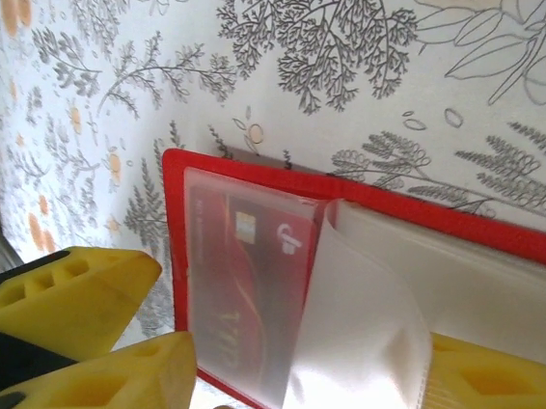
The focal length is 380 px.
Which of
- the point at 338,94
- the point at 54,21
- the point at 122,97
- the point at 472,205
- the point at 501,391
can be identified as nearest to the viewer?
the point at 501,391

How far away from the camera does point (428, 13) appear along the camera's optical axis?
9.2cm

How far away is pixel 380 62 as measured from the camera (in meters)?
0.103

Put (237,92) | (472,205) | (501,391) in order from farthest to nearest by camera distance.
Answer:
(237,92), (472,205), (501,391)

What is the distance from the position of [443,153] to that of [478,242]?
0.024m

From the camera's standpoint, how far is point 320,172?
12.5 cm

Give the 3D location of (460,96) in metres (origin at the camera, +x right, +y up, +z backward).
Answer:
(0.046, 0.027, -0.090)

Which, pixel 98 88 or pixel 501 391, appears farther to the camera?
pixel 98 88

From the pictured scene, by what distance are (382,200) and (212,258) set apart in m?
0.071

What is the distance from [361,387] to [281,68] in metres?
0.105

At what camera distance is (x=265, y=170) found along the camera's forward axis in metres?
0.129

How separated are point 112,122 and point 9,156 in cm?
25.9

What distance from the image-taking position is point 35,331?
0.494ft

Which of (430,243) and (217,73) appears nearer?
(430,243)

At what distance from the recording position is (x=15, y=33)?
0.309m

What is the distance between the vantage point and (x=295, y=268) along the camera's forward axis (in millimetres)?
125

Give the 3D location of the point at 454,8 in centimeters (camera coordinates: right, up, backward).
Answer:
(4.3, 4.7, -8.7)

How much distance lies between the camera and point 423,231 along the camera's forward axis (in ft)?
0.328

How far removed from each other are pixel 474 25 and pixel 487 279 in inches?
2.39

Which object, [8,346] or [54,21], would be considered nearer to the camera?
[8,346]

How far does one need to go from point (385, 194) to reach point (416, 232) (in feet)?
0.049

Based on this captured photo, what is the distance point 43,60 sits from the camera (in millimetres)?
279

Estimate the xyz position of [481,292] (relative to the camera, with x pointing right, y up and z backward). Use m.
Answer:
(0.052, -0.022, -0.091)
